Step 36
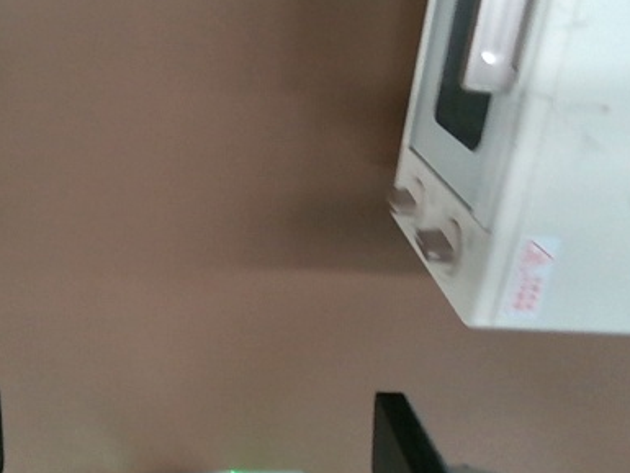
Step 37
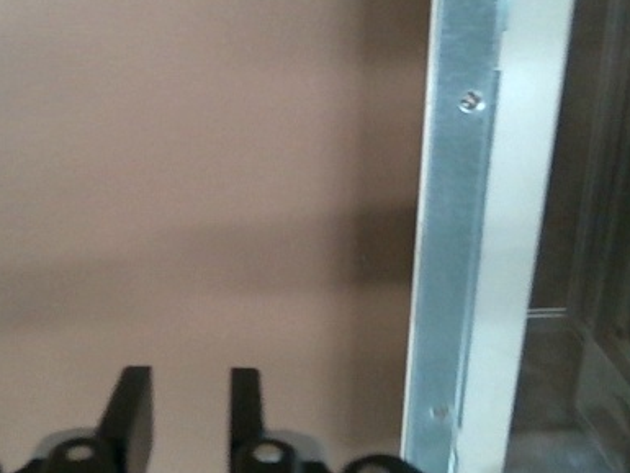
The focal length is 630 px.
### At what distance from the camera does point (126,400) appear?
12.9 centimeters

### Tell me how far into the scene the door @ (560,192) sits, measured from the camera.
25.6 centimeters

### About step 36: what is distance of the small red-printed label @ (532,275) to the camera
38.7 centimeters

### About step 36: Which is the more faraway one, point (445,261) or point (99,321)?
point (99,321)

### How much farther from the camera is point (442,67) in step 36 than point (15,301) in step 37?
21.2 centimeters

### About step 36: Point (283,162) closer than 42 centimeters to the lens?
no

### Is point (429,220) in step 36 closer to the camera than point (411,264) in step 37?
no

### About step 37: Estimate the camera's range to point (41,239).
23.8 centimeters

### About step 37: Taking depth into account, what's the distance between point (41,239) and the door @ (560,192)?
20.3 centimeters

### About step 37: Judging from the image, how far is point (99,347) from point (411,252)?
13.6 centimeters

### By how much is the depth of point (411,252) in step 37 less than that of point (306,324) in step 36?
36.8 centimeters

